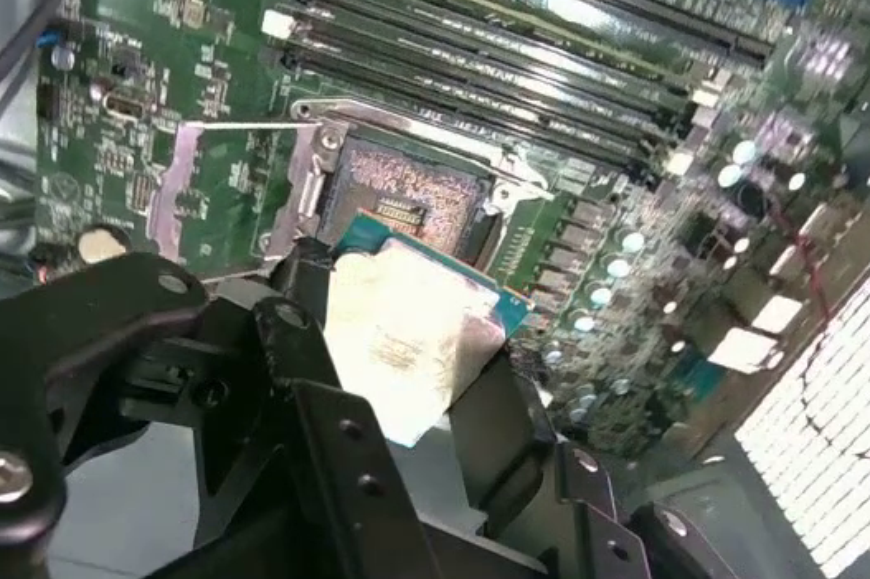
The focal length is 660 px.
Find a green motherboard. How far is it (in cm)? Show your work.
Location: (618, 141)
Opposite edges: (40, 211), (852, 211)
Apparent size = 852 - 40 = 812 px
Real size ≈ 31.8 cm
Depth = focal length · real size / apparent size = 660 · 31.8 / 812 = 25.8 cm
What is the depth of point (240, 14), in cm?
22.4
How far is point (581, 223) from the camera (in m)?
0.262
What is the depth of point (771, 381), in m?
0.265
